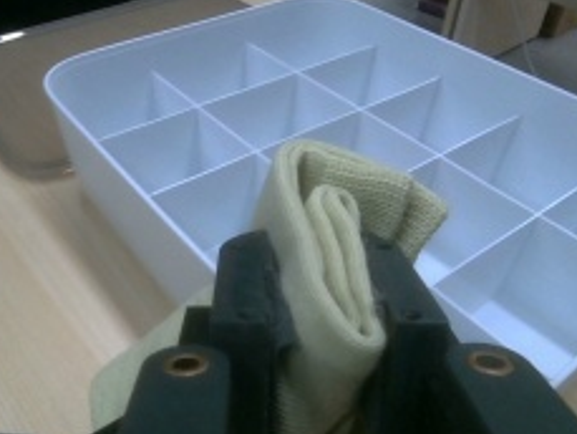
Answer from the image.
[request] What's the spatial distance between the spot at (107, 261) and the spot at (530, 157) (mm)? No need to be exact.
[reply] 262
[request] How far back from the lens is the spot at (399, 127) (mm)? No need to be exact.
[reply] 380
[request] Could you estimate how far the spot at (487, 16) is from the camera (mm)? No need to be exact.
[reply] 1827
[request] Kindly provide the distance between the spot at (500, 137) and the spot at (399, 127). In mm, please. No need to be exact.
[reply] 66
